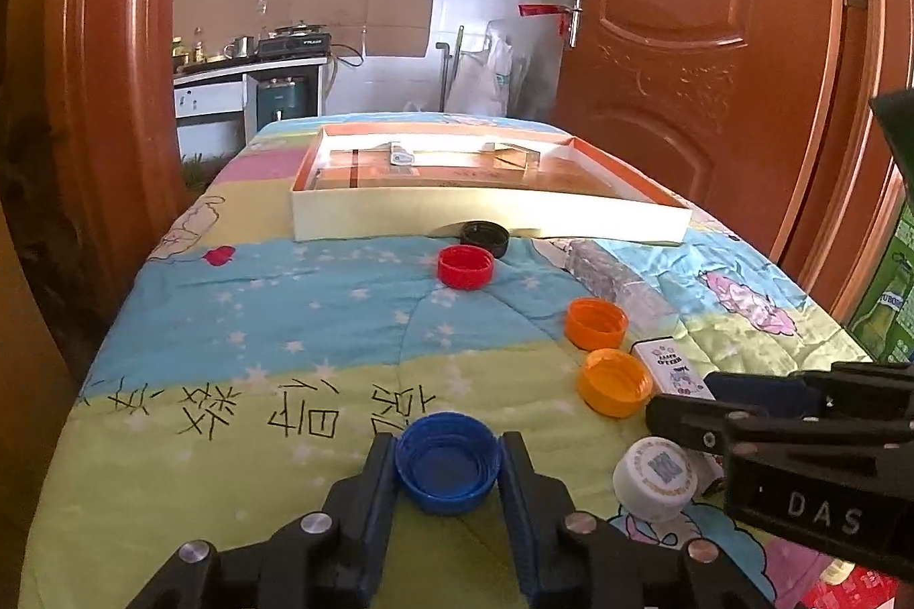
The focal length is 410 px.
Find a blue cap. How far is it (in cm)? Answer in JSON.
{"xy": [444, 455], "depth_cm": 12.0}
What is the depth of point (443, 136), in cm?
42.2
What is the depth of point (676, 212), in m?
0.277
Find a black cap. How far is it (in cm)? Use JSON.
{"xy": [481, 233], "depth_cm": 24.5}
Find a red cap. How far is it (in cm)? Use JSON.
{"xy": [467, 267], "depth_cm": 22.8}
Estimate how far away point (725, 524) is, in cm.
11.4
